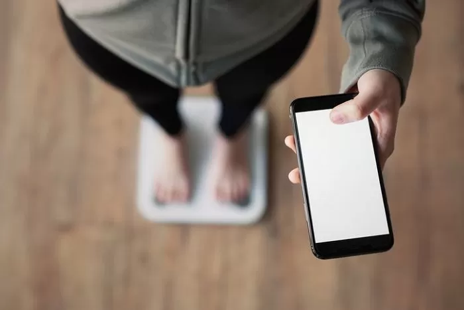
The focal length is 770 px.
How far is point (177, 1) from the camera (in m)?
0.624
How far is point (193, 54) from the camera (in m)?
0.675
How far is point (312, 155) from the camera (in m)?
0.668
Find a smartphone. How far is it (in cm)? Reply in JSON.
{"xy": [340, 181], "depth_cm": 67.4}
